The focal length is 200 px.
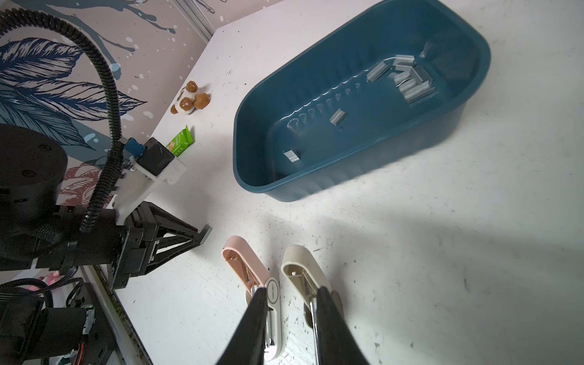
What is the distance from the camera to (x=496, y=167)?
0.559ft

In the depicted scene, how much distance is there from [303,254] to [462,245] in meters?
0.13

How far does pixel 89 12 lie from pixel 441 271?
855mm

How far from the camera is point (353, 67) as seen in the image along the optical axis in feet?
0.90

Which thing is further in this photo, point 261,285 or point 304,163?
point 304,163

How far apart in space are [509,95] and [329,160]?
0.577 ft

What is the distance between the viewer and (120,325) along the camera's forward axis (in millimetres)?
329

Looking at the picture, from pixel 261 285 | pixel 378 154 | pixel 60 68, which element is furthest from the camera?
pixel 60 68

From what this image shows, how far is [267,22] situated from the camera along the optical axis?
1.693 ft

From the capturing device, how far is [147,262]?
0.24 metres

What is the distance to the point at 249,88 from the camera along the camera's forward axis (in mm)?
425

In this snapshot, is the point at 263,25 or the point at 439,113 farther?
the point at 263,25

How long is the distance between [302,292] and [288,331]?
59mm

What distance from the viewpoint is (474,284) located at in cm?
14.9

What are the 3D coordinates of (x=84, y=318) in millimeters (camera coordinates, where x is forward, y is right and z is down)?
(346, -350, 220)

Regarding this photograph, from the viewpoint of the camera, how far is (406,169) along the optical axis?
205 millimetres

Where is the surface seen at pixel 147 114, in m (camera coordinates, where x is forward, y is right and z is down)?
(0.645, -0.452, -0.191)

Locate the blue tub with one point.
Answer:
(315,186)
